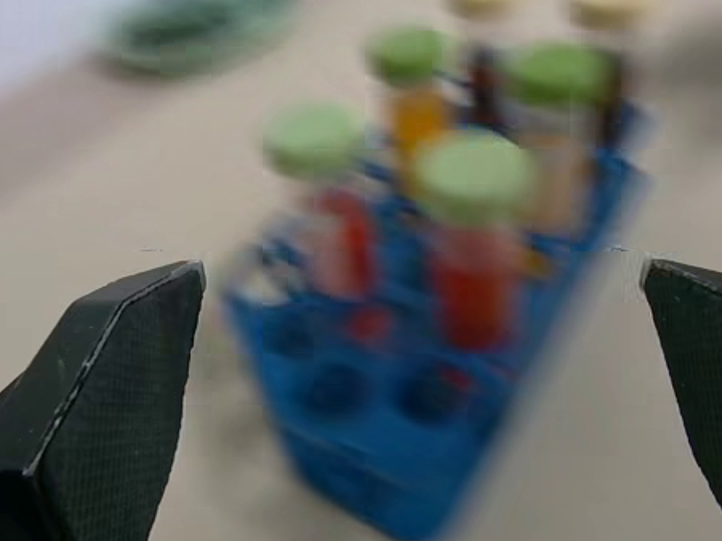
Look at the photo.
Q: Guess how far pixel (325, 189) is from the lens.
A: 227 millimeters
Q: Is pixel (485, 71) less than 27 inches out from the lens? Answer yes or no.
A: Yes
